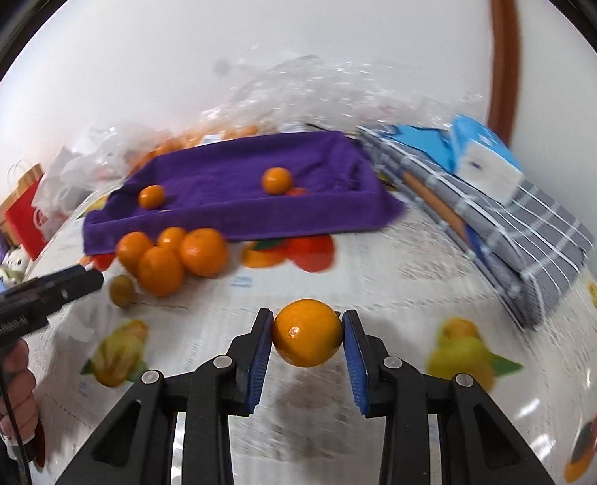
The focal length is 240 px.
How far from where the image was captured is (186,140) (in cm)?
44.7

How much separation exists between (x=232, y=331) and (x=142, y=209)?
241mm

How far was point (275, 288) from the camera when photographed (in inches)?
7.08

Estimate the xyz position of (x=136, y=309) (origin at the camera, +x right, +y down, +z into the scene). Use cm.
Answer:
(-14.0, 5.5, 16.9)

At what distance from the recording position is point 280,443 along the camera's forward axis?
9.4 centimetres

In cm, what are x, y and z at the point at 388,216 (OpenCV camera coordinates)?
(8.6, -2.6, 22.3)

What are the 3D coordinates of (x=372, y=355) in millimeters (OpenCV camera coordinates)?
(27, 41, 79)

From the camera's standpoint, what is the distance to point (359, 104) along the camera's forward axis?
412 millimetres

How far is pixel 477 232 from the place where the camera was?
0.535ft

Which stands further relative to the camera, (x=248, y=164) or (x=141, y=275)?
(x=248, y=164)

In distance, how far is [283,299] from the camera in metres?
0.171

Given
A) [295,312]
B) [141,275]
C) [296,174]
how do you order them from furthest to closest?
1. [296,174]
2. [141,275]
3. [295,312]

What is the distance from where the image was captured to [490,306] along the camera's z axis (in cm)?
14.3

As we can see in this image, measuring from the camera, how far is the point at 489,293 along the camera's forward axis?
15.1 cm

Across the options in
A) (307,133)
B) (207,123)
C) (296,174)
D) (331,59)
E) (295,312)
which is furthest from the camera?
(207,123)

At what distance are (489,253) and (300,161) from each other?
26.7 cm

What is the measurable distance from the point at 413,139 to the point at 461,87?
312 mm

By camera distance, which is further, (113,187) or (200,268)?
(113,187)

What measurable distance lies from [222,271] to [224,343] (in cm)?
6.8

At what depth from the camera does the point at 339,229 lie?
0.215 metres

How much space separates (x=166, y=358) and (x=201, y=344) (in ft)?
0.095

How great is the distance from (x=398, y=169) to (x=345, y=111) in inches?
9.11

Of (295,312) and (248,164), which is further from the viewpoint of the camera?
(248,164)
